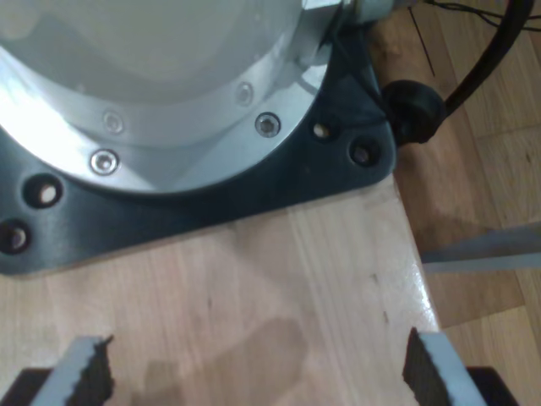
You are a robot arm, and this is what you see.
Input: Straight-line distance, point (165, 344) to point (351, 354) (meters)? Return JSON.
Output: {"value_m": 0.065}
Input: At what distance from the camera does the worktop located at (254, 279) appear (meters)? Return JSON.
Output: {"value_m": 0.182}
Input: How far are the worktop located at (254, 279) and point (369, 153) from each other (meters)? Return JSON.
Output: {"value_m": 0.062}
Input: Estimate depth: point (351, 354). Give it in meters. Return JSON.
Output: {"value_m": 0.183}
Input: Point (193, 365) — depth (meters)? Return JSON.
Output: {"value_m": 0.176}
Input: Depth order question: does point (165, 344) come after point (472, 275) going away from the camera? Return JSON.
Output: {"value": false}
Input: So how far away from us is point (292, 345) in this picture (meters)? Return JSON.
Output: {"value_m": 0.181}
Input: What's the as-the-crow-flies distance from point (25, 212) to point (193, 365) (meters)? Return JSON.
Output: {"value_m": 0.075}
